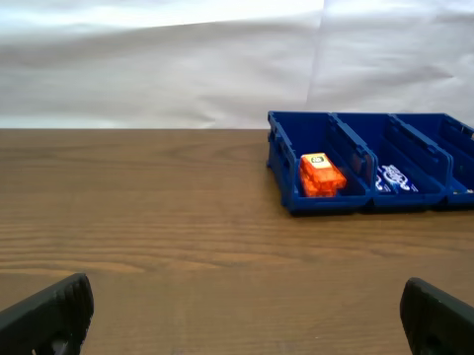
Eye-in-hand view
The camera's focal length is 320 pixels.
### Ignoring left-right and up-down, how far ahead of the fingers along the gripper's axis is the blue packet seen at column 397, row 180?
30.7 centimeters

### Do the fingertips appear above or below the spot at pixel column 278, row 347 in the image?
Above

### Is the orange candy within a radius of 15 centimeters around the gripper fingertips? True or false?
False

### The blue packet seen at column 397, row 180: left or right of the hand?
Right

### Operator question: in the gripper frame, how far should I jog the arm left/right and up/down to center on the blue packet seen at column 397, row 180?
18.3 centimeters to the right, 11.2 centimeters down

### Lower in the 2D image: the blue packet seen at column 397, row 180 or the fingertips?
The fingertips

